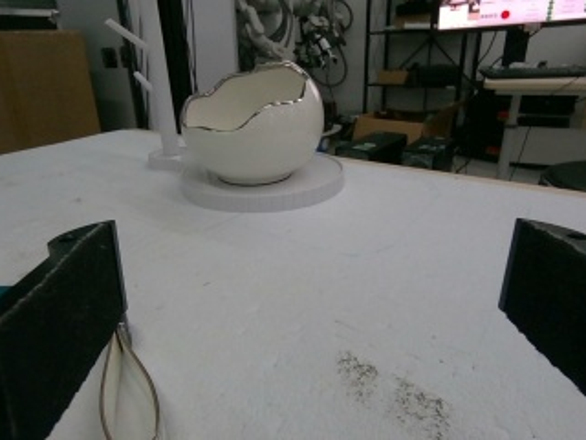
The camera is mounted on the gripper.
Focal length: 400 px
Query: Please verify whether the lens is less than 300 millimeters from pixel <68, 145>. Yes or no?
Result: No.
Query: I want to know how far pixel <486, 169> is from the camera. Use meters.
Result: 2.422 meters.
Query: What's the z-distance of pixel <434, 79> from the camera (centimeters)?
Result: 278.1 centimeters.
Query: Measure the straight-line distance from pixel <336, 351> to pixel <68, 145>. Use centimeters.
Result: 60.6 centimeters.
